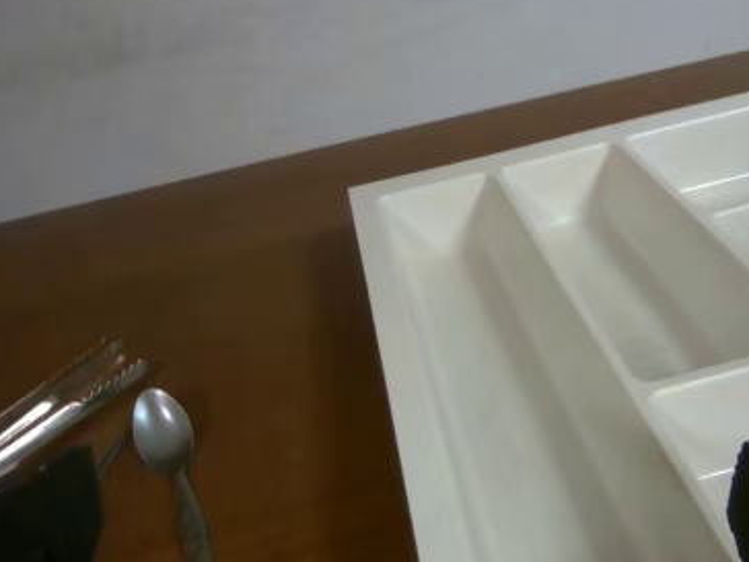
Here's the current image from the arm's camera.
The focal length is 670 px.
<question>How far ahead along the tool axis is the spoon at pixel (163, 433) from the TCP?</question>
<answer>about 7.0 inches</answer>
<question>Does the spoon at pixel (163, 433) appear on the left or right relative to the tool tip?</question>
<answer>left</answer>
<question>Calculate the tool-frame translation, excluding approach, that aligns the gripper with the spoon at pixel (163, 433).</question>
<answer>left by 4.9 inches / down by 6.0 inches</answer>
